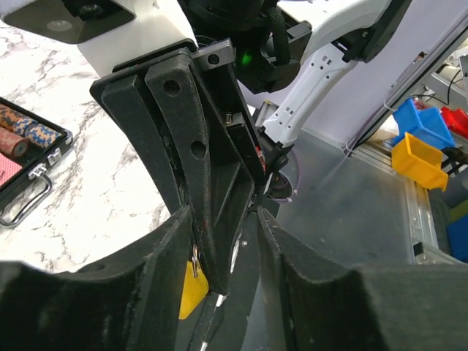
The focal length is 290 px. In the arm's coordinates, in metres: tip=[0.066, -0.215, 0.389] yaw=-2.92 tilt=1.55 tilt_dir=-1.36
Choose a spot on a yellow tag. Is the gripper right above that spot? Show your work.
Yellow tag: pixel (195, 287)
Where the gripper would land: (216, 226)
Offset right in the image ≈ -0.005 m
Offset up in the image ≈ -0.029 m
Image right, in the arm's axes = (cos(yaw), sin(yaw)) = (cos(-2.92), sin(-2.92)) = (-0.976, -0.220)
Image up, in the arm's axes = (-sin(yaw), cos(yaw)) = (0.220, -0.976)
Move = offset right × image right + offset up × image up = -0.005 × (-0.976, -0.220) + (-0.029) × (0.220, -0.976) = (-0.002, 0.029) m
New position = tip + move = (0.066, -0.215) + (-0.002, 0.029) = (0.064, -0.186) m
Distance to move = √((-0.002)² + 0.029²) = 0.029 m
Lined up (within 0.02 m)? 0.029 ≥ 0.02, so no
